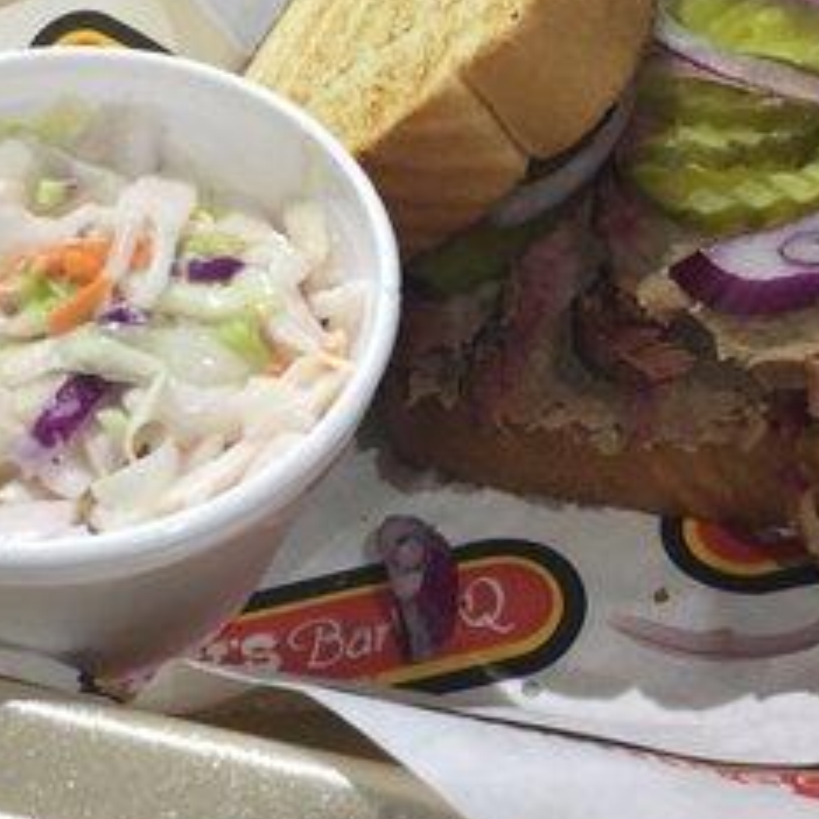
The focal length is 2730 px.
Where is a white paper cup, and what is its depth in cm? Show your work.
Location: (68, 572)
Edges: (61, 54), (82, 663)
Size in pixels = √((82 − 61)² + (663 − 54)²) = 609 px
Actual size ≈ 9.0 cm
Depth = focal length × actual size ÷ size in pixels = 2730 × 9.0 ÷ 609 = 40.3 cm
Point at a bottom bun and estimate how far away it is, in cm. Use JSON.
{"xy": [761, 470], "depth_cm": 44.9}
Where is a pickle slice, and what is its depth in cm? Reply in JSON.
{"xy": [771, 180], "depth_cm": 44.3}
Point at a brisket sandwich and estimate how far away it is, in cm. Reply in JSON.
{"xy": [722, 194], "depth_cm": 44.2}
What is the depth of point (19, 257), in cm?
41.7
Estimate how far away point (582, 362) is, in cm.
45.8
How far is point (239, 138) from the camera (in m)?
0.443
